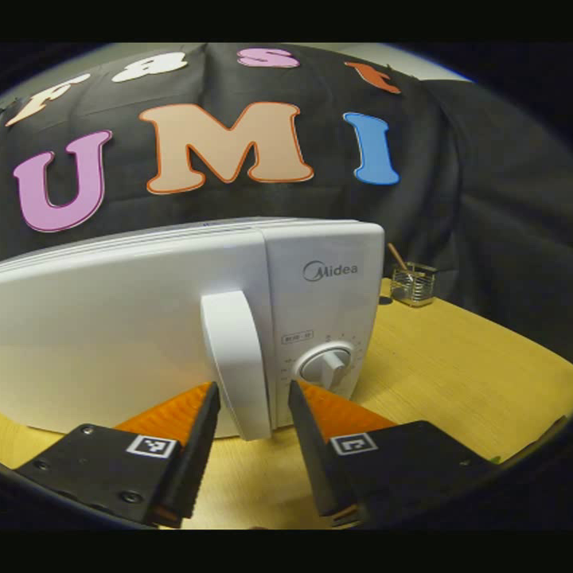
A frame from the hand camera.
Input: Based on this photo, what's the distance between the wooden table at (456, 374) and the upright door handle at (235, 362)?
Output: approximately 33.0 centimeters
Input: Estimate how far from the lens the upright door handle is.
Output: approximately 11.6 centimeters
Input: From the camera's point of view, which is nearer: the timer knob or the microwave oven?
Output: the microwave oven
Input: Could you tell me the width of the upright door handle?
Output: approximately 2.4 centimeters
